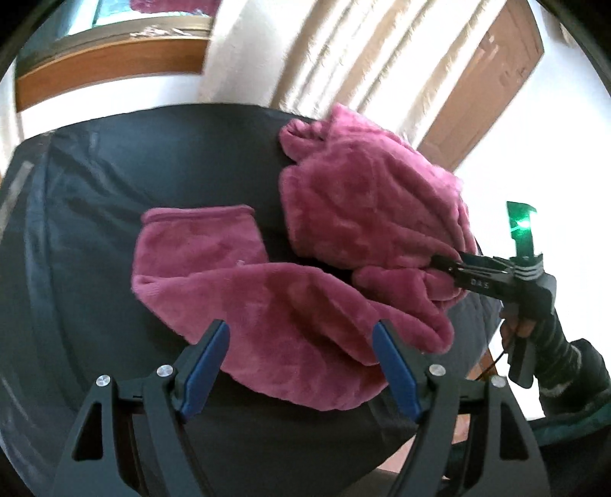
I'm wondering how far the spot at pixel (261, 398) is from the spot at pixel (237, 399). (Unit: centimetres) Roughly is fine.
2
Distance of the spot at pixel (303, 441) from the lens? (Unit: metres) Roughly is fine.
0.16
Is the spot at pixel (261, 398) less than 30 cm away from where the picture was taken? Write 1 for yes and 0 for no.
1
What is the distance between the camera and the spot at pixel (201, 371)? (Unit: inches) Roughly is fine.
3
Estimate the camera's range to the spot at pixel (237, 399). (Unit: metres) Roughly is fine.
0.16
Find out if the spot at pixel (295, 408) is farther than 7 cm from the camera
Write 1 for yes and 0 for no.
1
